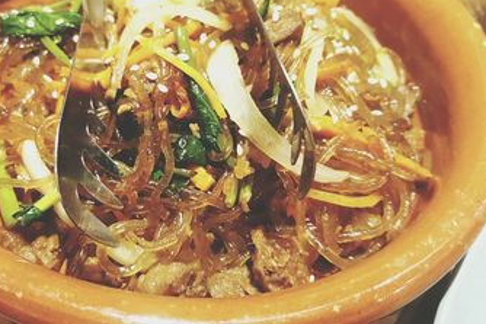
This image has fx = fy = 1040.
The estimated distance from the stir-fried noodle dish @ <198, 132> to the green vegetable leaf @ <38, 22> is 0.089 m.
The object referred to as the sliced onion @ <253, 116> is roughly 0.059 m long.
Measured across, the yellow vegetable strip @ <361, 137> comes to 0.005 m.
